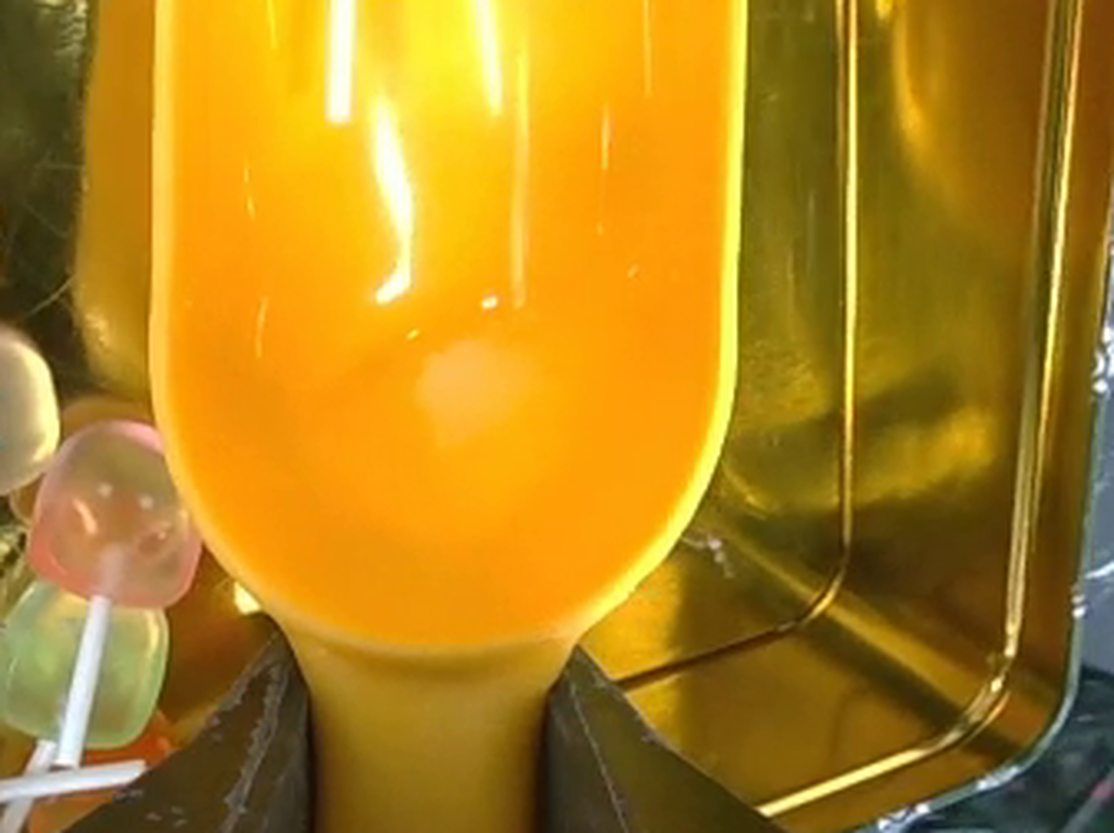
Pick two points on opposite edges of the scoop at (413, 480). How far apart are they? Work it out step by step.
True size ≈ 4.7 cm
Edges: (178, 474), (700, 489)
Size in pixels = √((700 − 178)² + (489 − 474)²) = 522 px
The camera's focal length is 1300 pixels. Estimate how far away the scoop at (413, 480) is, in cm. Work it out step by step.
Depth = focal length × true size / size in pixels = 1300 × 4.7 / 522 = 11.7 cm
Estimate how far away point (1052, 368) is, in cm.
16.4
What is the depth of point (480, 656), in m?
0.115
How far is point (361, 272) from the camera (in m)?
0.117
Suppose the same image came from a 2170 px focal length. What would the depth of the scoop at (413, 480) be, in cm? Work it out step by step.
Depth = focal length × true size / size in pixels = 2170 × 4.7 / 522 = 19.5 cm
